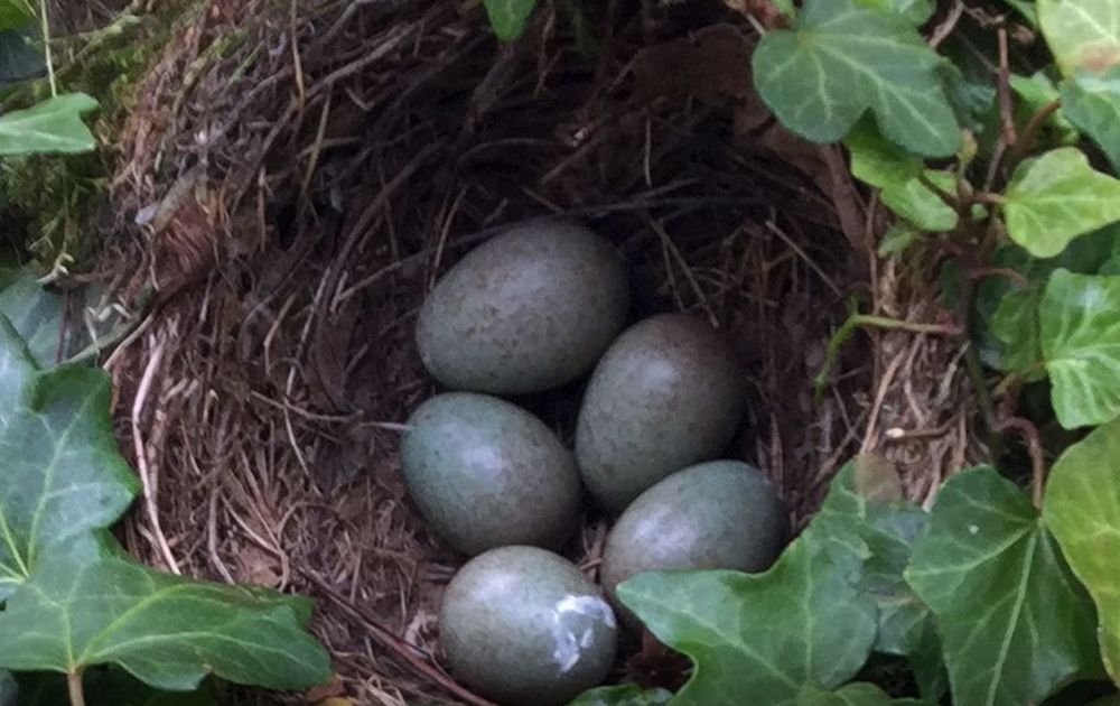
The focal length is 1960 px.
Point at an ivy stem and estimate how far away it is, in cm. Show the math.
Pixel: (876, 324)
Endpoints: (813, 378), (959, 326)
Size in the image = √((959 − 813)² + (378 − 326)²) = 155 px
Physical size ≈ 1.9 cm
Depth = focal length × physical size / size in the image = 1960 × 1.9 / 155 = 24.0 cm
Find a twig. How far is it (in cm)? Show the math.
Pixel: (145, 460)
Endpoints: (156, 345), (171, 572)
Size in the image = √((171 − 156)² + (572 − 345)²) = 227 px
Physical size ≈ 3.0 cm
Depth = focal length × physical size / size in the image = 1960 × 3.0 / 227 = 25.9 cm
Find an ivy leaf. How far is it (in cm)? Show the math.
Pixel: (878, 546)
Endpoints: (856, 458), (907, 653)
Size in the image = √((907 − 856)² + (653 − 458)²) = 202 px
Physical size ≈ 2.3 cm
Depth = focal length × physical size / size in the image = 1960 × 2.3 / 202 = 22.3 cm
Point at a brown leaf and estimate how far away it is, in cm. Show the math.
Pixel: (697, 66)
Endpoints: (634, 76), (748, 58)
Size in the image = √((748 − 634)² + (76 − 58)²) = 115 px
Physical size ≈ 1.6 cm
Depth = focal length × physical size / size in the image = 1960 × 1.6 / 115 = 27.3 cm
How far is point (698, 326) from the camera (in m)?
0.294
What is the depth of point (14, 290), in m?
0.287
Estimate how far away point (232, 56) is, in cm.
28.2
